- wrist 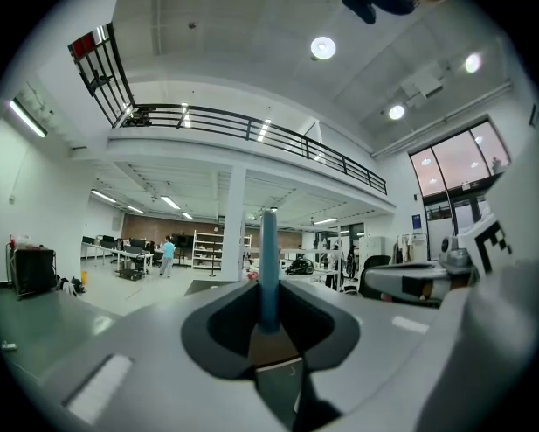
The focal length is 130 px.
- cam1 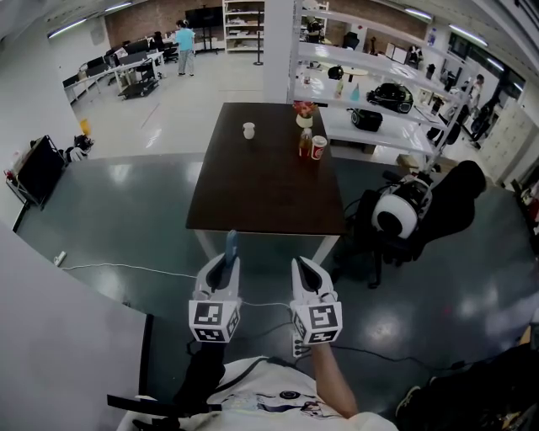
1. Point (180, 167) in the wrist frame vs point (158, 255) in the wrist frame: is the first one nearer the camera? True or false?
True
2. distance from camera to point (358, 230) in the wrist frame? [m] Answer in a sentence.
It's 5.15 m away.
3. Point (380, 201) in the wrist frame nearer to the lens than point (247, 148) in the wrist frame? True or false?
False
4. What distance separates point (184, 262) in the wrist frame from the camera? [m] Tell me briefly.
Roughly 5.28 m.
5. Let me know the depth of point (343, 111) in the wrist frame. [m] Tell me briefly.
Depth: 3.50 m.
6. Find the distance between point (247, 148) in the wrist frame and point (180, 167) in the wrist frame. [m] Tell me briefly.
Approximately 1.40 m.
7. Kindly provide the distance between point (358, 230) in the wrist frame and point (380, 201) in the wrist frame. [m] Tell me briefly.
Somewhere around 2.25 m.
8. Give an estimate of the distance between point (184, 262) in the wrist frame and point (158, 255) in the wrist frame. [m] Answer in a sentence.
I get 1.25 m.
